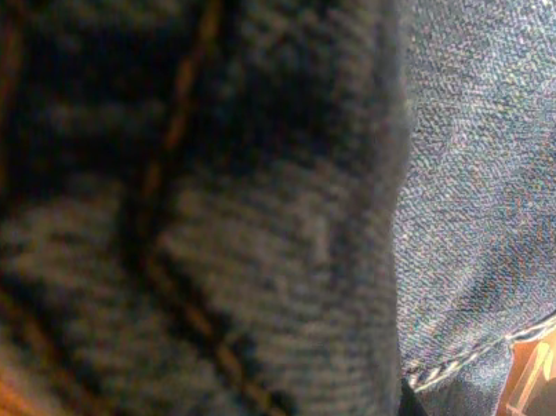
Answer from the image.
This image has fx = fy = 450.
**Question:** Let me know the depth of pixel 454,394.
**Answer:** 124 mm.

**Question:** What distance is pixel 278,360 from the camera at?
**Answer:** 51 mm.

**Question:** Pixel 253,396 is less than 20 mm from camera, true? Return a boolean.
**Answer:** False

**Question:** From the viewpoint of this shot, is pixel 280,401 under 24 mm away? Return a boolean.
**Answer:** False

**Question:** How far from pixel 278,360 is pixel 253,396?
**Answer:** 5 mm.

